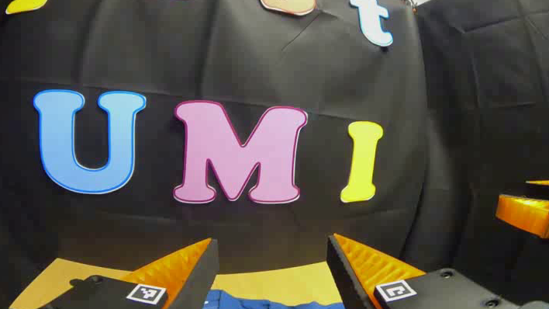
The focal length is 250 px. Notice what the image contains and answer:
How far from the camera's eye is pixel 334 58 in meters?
0.660

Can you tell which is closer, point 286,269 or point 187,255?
point 187,255

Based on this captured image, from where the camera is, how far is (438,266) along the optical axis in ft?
2.230

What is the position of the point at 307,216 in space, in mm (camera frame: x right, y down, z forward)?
(99, 215, 725)

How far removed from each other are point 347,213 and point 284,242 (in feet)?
0.721

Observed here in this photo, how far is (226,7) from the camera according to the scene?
0.543 metres

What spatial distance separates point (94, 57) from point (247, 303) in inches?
30.74

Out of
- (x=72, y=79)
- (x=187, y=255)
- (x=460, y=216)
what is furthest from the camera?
(x=460, y=216)

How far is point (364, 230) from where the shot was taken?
0.755m

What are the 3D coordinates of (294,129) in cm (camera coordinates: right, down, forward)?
(5.2, -7.5, 64.7)

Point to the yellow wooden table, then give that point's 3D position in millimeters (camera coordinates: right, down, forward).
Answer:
[269,283], at (-13, 427, 632)

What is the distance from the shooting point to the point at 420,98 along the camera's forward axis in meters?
0.746

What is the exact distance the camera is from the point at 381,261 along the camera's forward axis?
0.352 feet

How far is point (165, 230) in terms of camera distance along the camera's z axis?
59.9 centimetres

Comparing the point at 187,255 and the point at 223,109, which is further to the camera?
the point at 223,109

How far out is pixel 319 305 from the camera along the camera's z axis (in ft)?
1.617

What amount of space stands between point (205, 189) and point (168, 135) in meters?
0.179

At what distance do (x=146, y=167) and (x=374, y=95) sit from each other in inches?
27.46
